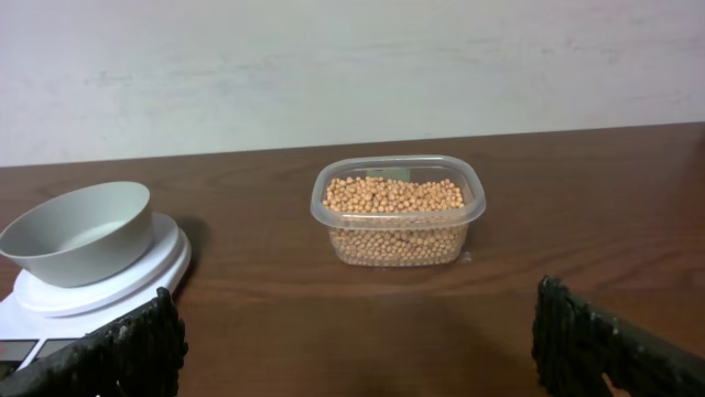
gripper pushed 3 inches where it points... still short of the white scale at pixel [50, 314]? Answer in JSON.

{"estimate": true}

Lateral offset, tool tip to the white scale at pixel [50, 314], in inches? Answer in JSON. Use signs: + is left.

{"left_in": 9.9}

